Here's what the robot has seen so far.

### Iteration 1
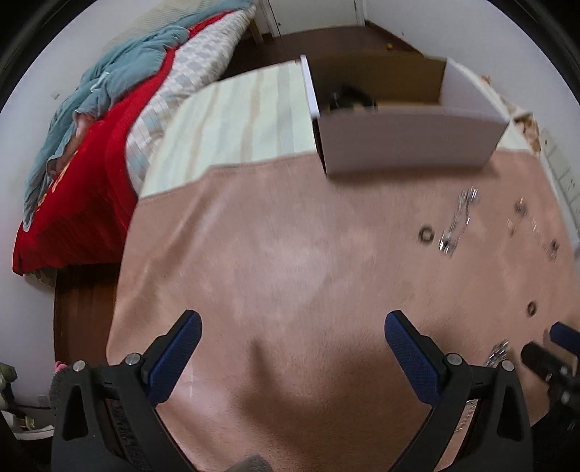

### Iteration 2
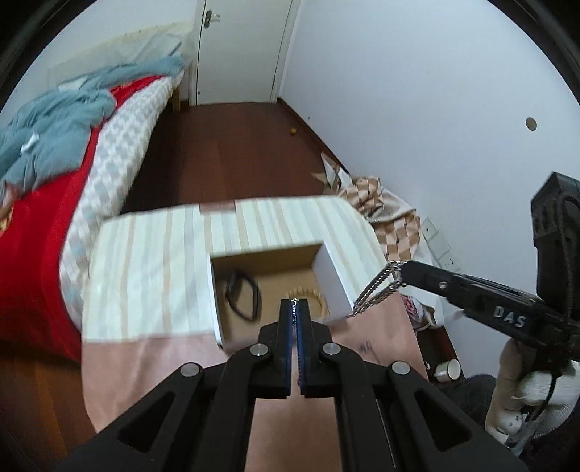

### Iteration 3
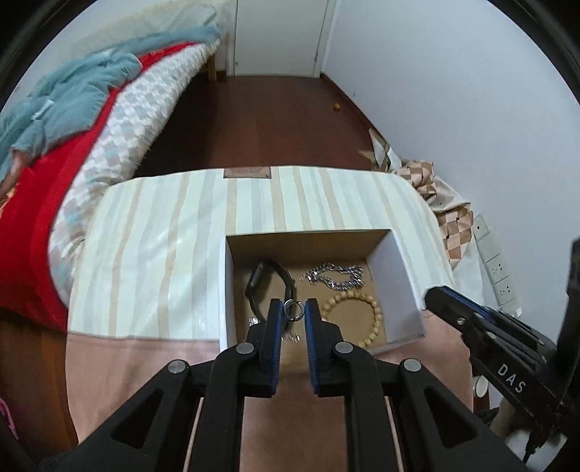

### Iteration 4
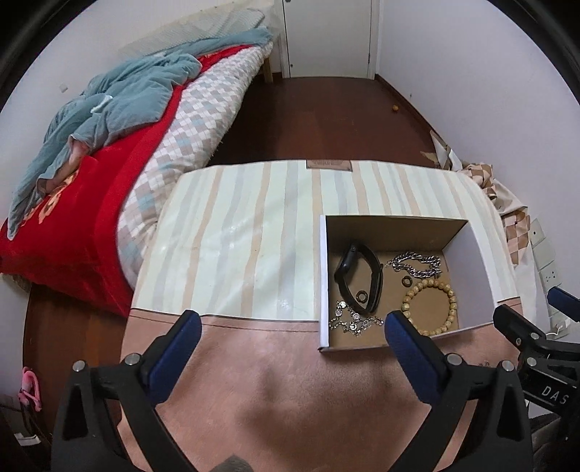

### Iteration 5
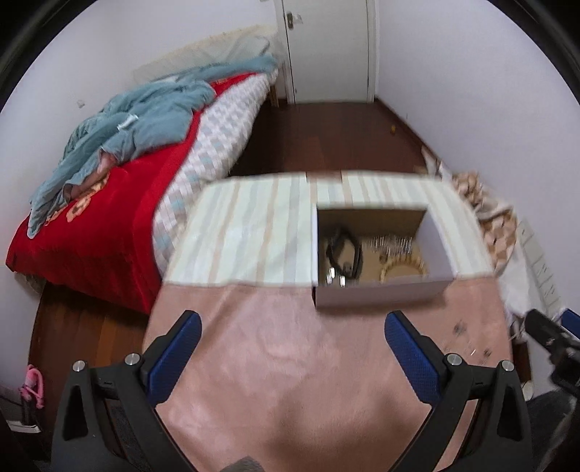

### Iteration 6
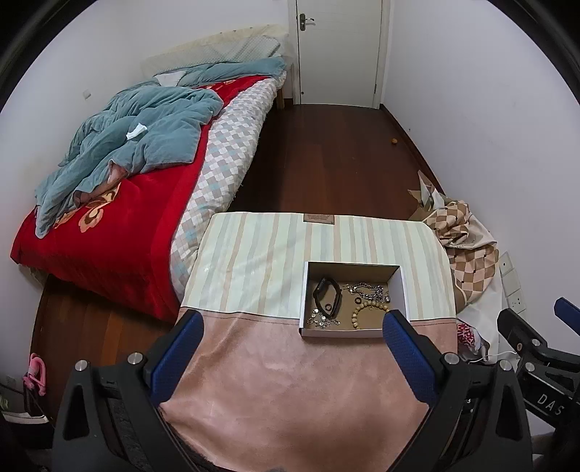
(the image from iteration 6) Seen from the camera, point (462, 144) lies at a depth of 32 in.
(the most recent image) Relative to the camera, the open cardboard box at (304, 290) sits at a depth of 14 in.
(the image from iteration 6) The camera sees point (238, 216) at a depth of 21 in.
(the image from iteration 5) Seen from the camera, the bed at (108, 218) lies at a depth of 14 in.
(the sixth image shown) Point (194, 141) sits 25 in from the camera.
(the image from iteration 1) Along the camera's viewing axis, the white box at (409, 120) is 5 in out.
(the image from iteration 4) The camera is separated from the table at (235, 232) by 11 in.
